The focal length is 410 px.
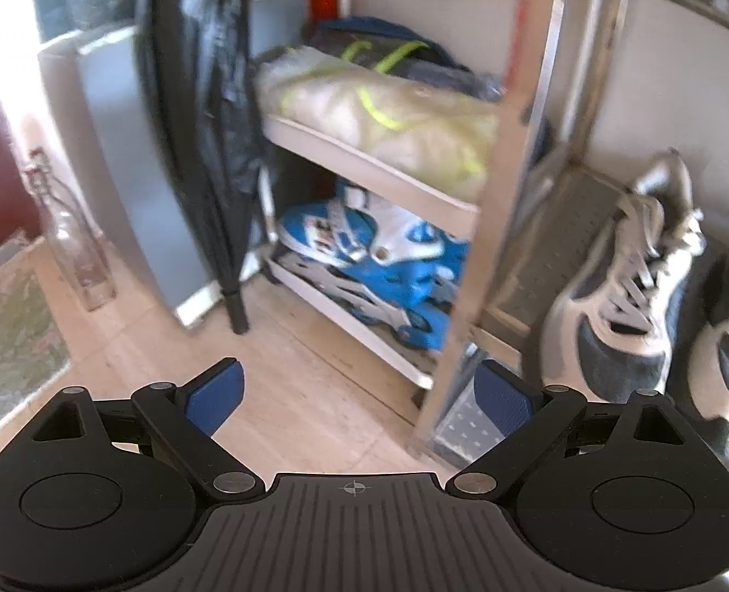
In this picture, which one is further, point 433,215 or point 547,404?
point 433,215

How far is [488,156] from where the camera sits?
0.301 meters

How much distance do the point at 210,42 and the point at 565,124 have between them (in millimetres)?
380

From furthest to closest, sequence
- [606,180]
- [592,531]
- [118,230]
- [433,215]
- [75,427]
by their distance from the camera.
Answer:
[118,230] → [606,180] → [433,215] → [75,427] → [592,531]

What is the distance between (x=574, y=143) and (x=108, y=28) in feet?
1.849

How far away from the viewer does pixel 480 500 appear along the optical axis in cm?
5.8

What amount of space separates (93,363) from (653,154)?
0.884 m

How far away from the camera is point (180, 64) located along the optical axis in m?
0.314

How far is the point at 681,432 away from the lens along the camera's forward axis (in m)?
0.067

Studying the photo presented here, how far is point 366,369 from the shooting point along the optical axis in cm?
61.5

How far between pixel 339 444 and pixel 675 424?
0.509 metres

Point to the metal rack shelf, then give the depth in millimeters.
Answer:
[531, 250], 340 millimeters

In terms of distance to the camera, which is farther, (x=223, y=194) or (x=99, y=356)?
(x=99, y=356)

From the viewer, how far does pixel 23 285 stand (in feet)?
2.273

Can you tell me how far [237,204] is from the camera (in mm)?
461

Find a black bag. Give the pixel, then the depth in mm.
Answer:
[202,108], 354 mm

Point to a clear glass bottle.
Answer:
[76, 250]

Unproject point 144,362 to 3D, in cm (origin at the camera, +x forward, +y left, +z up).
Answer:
(60.3, 36.3, -11.5)

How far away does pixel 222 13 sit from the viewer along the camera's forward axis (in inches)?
11.93

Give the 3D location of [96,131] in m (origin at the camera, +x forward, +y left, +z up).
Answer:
(0.356, 0.299, 0.179)
